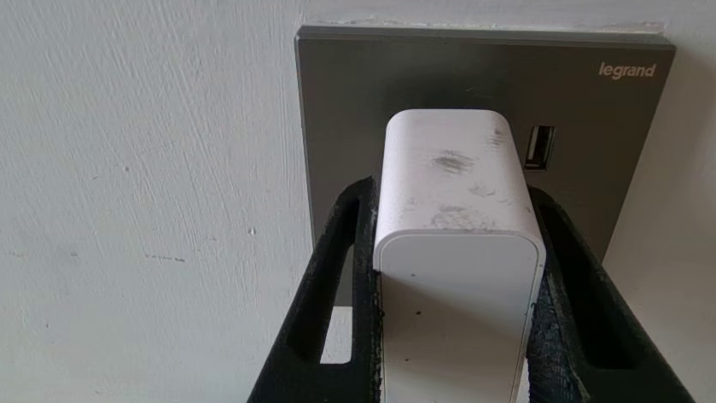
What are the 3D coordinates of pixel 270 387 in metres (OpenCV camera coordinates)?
(-0.012, 0.026, 0.077)

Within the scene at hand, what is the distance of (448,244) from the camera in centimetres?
9.6

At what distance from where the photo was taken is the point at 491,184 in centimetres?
10.4

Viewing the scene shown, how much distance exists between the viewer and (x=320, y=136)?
0.139m

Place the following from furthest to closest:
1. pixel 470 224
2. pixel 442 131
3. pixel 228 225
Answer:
1. pixel 228 225
2. pixel 442 131
3. pixel 470 224

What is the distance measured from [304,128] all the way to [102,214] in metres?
0.075

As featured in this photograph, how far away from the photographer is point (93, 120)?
15.3 cm

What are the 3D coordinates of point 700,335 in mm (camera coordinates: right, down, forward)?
(121, 47, 184)

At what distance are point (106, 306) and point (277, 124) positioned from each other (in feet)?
0.324

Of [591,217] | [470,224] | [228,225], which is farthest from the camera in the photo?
[228,225]

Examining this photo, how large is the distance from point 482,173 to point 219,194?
8.5 cm

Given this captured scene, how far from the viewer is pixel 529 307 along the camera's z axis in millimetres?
103

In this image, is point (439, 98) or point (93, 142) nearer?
point (439, 98)

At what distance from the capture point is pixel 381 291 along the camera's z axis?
103 millimetres

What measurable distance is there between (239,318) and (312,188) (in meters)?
0.071

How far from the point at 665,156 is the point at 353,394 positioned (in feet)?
0.375

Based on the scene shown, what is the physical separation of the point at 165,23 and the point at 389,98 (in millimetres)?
55

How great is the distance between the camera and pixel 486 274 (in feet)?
0.326

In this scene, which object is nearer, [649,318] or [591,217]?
[591,217]

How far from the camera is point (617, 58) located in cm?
12.1

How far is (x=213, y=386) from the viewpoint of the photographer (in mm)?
221

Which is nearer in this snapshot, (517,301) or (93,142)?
(517,301)

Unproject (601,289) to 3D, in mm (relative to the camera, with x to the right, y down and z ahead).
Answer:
(42, 15, 92)
